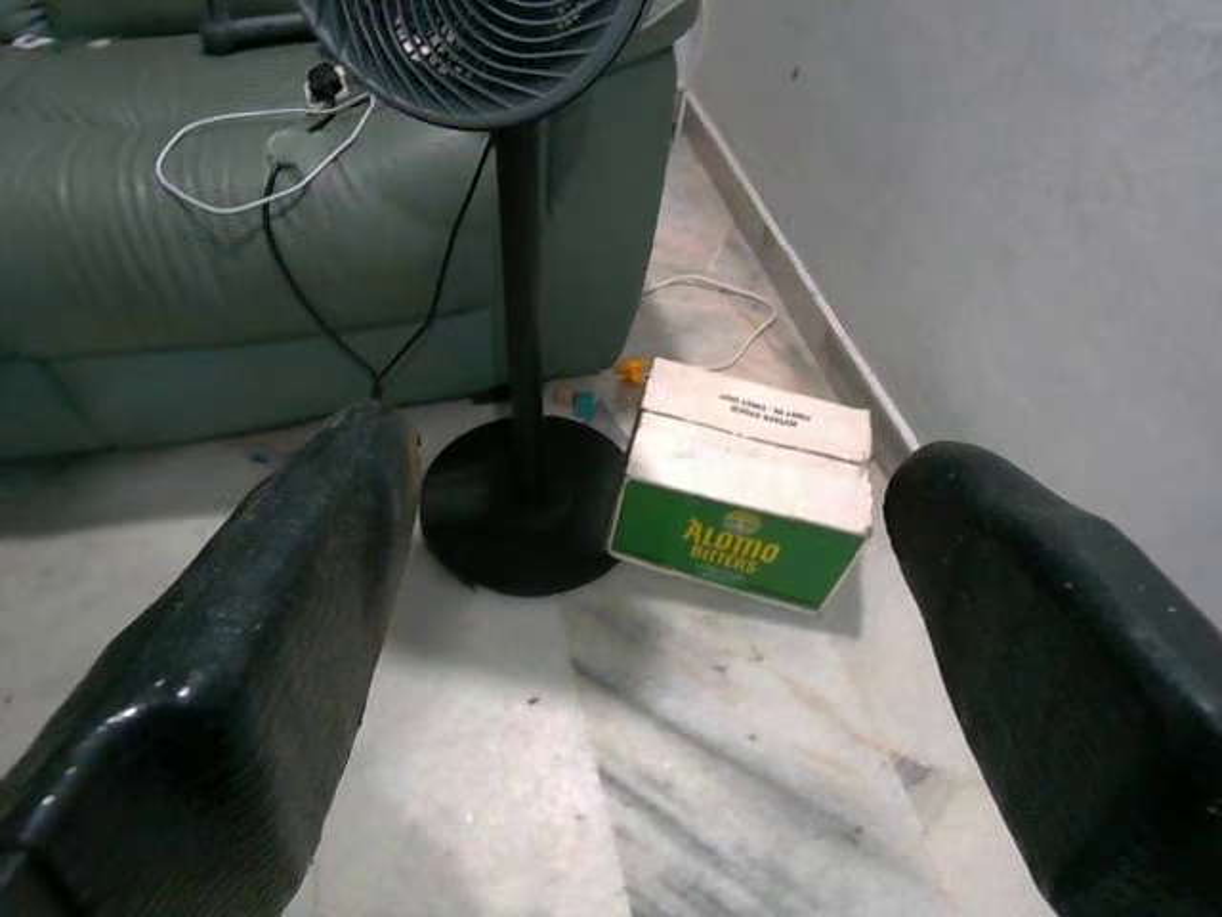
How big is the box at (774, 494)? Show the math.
True size ≈ 26.9 cm
Endpoints: (630, 457), (872, 519)
Size in the image = √((872 − 630)² + (519 − 457)²) = 250 px
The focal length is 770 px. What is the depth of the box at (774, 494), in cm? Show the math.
Distance = focal length × true size / size in the image = 770 × 26.9 / 250 = 82.9 cm
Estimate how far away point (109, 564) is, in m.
0.917
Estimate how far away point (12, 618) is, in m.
0.871
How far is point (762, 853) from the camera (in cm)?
76.8
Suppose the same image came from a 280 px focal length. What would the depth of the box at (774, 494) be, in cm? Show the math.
Distance = focal length × true size / size in the image = 280 × 26.9 / 250 = 30.1 cm
